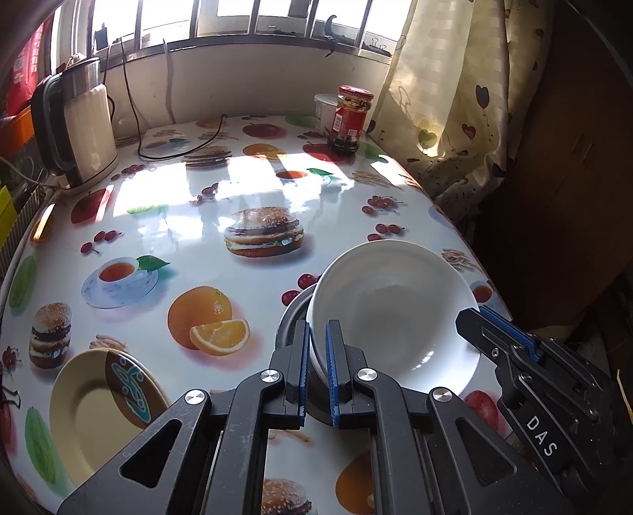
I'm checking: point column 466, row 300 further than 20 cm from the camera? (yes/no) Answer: no
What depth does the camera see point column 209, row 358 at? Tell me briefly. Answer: Maybe 18.5 cm.
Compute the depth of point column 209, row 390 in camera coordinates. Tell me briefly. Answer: Roughly 16.8 cm.
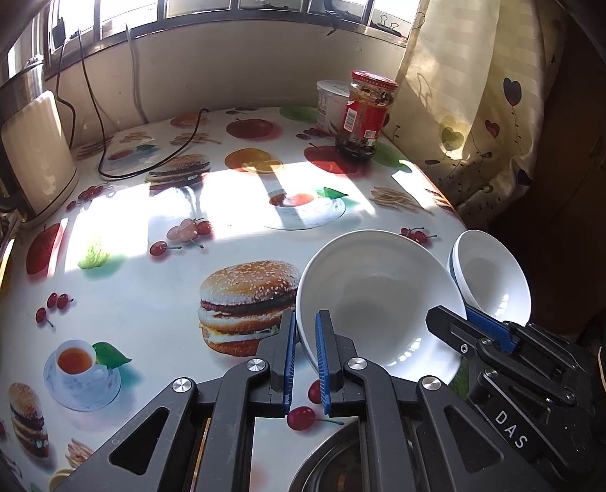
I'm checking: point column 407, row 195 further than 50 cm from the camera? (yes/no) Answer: no
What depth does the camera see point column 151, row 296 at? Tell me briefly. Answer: Maybe 17.6 cm.
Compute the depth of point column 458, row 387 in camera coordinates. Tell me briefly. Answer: Roughly 15.9 cm.
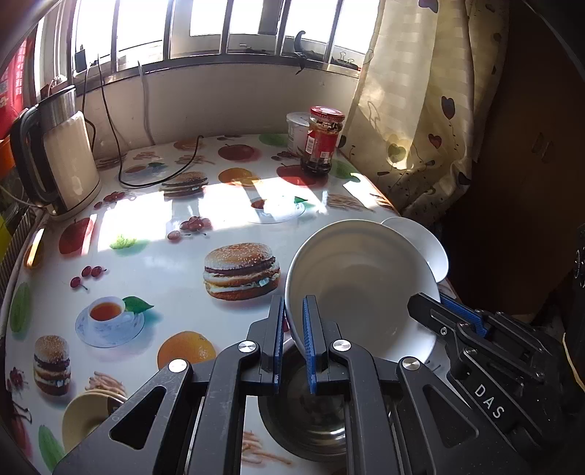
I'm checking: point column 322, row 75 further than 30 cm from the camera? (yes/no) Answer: yes
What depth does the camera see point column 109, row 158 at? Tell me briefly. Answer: Maybe 41.1 cm.
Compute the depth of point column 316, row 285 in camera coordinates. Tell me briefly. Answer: Roughly 15.4 cm.
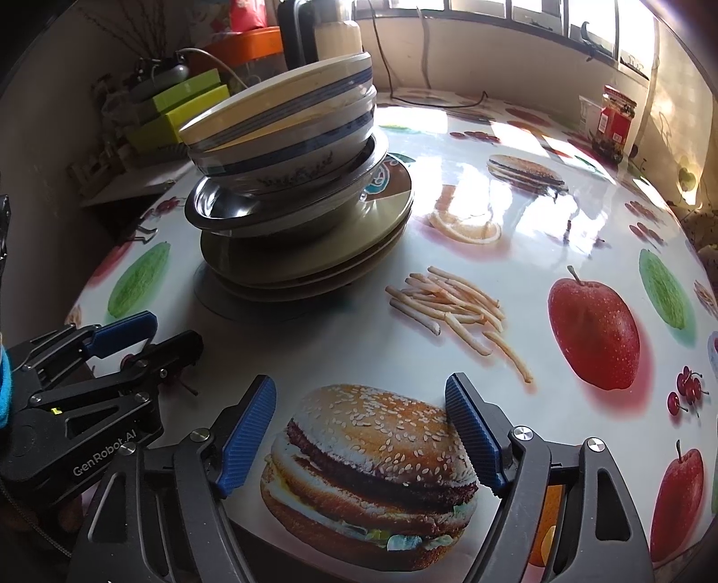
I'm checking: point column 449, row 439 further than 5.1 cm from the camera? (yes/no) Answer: yes
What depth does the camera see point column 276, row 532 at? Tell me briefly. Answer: Maybe 8.8 cm.
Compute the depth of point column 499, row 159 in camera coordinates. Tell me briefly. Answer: Roughly 24.7 cm.
